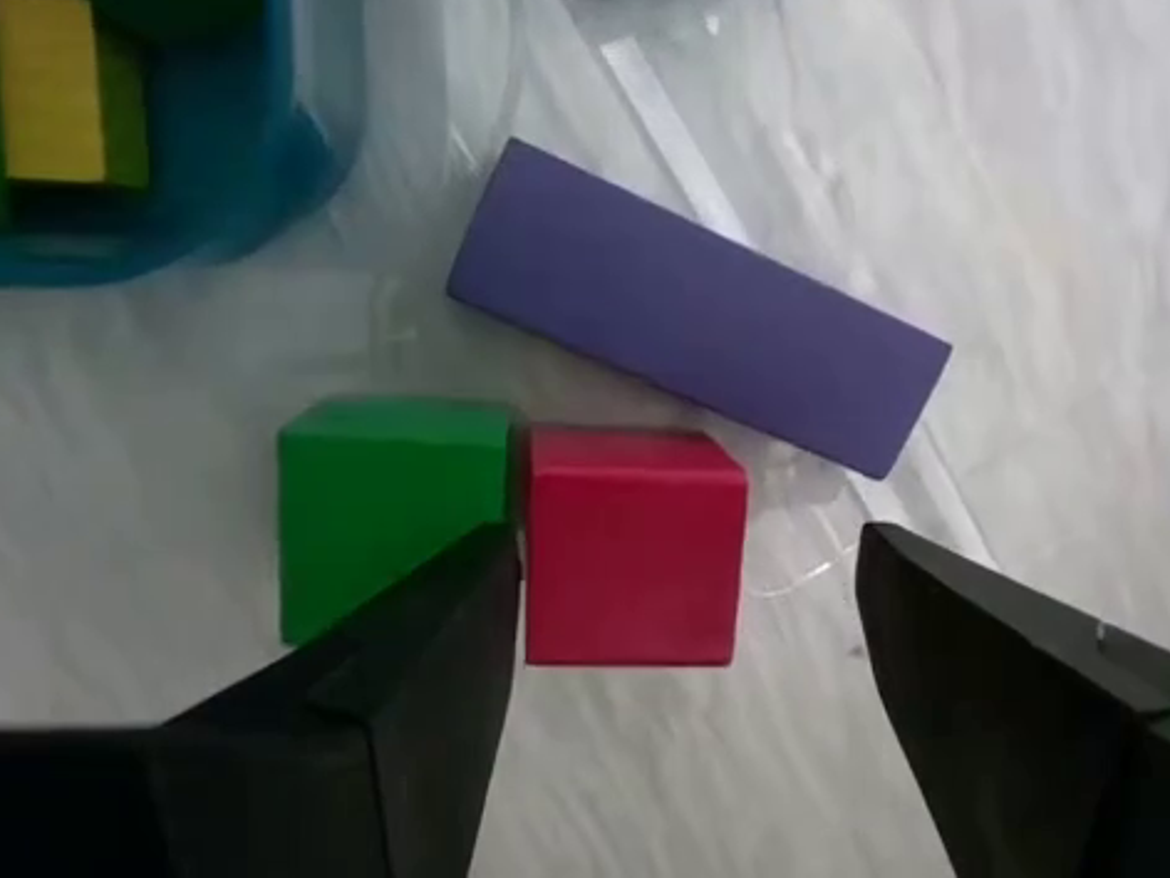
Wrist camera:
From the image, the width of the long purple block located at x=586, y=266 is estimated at 2.5 centimetres.
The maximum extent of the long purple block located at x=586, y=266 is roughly 7.9 centimetres.
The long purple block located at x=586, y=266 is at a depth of 12.3 centimetres.
